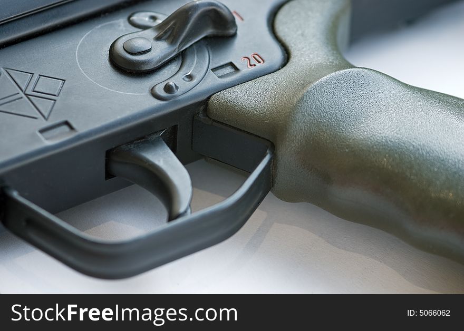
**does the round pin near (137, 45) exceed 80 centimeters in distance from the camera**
No.

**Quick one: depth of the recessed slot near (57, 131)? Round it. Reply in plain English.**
Measured from the camera, the recessed slot near (57, 131) is 34 centimeters away.

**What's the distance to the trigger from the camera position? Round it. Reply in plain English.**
The trigger appears at a camera distance of 35 centimeters.

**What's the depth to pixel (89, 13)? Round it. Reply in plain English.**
In this image, the depth of pixel (89, 13) is roughly 38 centimeters.

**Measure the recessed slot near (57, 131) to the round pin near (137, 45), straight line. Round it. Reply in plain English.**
The 3D distance between the recessed slot near (57, 131) and the round pin near (137, 45) comes to 4 centimeters.

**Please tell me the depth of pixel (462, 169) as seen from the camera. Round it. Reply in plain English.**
The range from the camera to pixel (462, 169) is 34 centimeters.

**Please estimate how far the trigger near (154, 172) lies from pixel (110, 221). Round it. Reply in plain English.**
The actual distance between the trigger near (154, 172) and pixel (110, 221) is close to 4 centimeters.

